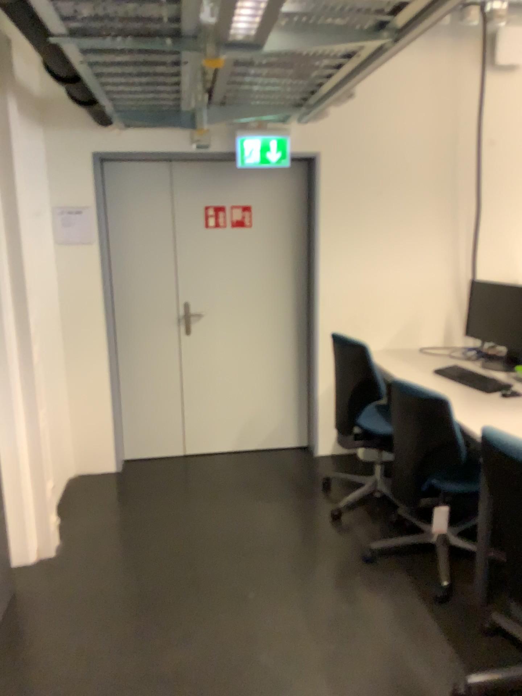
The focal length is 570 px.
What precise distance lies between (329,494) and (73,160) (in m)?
2.50

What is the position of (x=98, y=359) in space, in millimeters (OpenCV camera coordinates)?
(-1038, 119, 3641)

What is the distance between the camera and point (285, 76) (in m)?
2.10

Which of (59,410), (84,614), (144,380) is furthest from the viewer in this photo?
(144,380)

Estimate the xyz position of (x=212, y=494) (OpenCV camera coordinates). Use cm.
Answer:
(-29, 92, 339)

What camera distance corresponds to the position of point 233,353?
395cm

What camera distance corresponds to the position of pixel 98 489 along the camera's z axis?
3465mm

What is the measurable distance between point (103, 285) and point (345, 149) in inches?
68.7

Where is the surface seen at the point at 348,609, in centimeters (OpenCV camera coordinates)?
(37, 112, 237)

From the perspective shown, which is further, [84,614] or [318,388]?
[318,388]

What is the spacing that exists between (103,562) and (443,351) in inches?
93.3

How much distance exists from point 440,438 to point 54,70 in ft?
7.22

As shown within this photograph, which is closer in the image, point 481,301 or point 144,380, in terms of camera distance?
point 481,301

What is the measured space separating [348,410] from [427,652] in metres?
1.25

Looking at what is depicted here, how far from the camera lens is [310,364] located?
13.2 feet

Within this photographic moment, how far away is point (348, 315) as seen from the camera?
3.82 metres

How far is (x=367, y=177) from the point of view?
363cm

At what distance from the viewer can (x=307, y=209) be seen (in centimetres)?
381

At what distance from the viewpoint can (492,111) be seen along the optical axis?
3621 millimetres

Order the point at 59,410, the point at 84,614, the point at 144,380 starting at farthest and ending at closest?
the point at 144,380, the point at 59,410, the point at 84,614

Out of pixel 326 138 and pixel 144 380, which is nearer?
pixel 326 138

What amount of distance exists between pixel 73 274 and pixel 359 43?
2.35 metres

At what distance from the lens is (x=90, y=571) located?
2.65 metres
